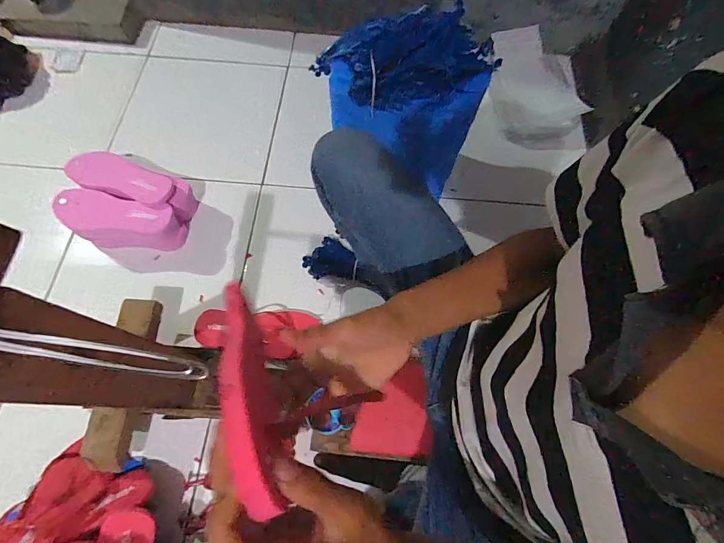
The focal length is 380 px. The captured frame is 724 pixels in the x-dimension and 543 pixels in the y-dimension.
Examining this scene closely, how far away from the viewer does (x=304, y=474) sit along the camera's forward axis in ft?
0.711

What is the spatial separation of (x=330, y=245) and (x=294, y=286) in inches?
4.53

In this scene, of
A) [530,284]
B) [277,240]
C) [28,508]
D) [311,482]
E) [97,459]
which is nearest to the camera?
[311,482]

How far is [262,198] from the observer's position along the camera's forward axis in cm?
84.9

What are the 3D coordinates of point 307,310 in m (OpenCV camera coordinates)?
(-0.113, 0.081, 0.782)

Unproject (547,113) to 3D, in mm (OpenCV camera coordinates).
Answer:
(456, -389, 925)

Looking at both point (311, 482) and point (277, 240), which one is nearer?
point (311, 482)

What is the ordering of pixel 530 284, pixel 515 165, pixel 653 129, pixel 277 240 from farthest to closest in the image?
pixel 515 165, pixel 277 240, pixel 530 284, pixel 653 129

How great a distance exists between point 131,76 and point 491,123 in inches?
38.63

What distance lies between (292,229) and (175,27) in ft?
2.373

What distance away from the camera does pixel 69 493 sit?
1.879 feet

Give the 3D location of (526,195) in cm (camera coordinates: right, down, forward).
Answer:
(39.2, -18.1, 89.4)

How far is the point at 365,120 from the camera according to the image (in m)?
0.735

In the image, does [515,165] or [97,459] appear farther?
[515,165]

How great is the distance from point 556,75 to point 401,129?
46.9 centimetres

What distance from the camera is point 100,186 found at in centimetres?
76.4

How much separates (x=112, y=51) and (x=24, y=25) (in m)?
0.234

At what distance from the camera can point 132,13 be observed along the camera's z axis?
101.0 centimetres

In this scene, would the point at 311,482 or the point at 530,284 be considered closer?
the point at 311,482

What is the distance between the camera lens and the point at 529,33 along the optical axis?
0.865 metres

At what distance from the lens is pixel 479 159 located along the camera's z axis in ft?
3.000

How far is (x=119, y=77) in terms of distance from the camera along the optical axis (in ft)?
3.395

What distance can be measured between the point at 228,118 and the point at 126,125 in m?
0.290
